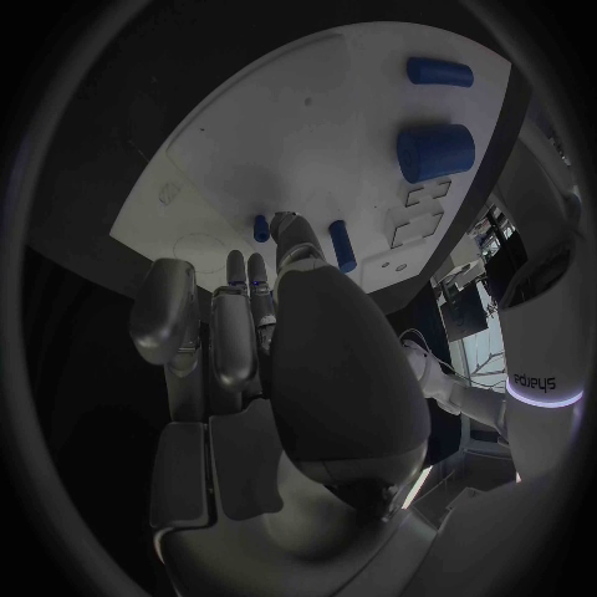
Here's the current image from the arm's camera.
Input: depth from camera for the surface at (409, 290)
I need it in inches.
Output: 17.6
Input: Is the surface at (424, 261) or is the surface at (271, 173) the farther one from the camera?
Output: surface at (424, 261)
Input: Please determine whether the surface at (393, 210) is closer to the camera than the surface at (193, 229).
Output: no
Input: I'd like to know the distance between the surface at (193, 229) and the surface at (314, 173). I need it in inches.
Output: 4.4
Input: what depth is the surface at (314, 173) at
I need it in inches.
Output: 4.2
Input: What's the depth to the surface at (265, 162) in inches?
Output: 3.6
